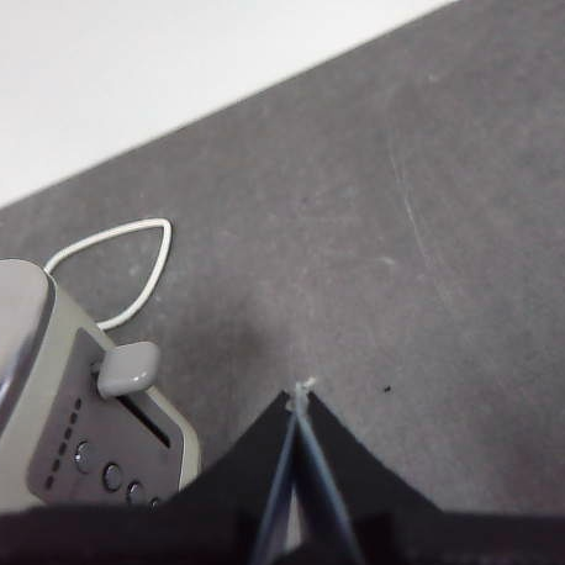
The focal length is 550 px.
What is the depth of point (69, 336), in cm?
26.6
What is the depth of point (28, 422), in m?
0.228
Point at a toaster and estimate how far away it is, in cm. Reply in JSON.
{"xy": [28, 412], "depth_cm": 23.0}
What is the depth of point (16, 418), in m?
0.223
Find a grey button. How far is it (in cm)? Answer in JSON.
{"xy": [86, 455], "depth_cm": 25.5}
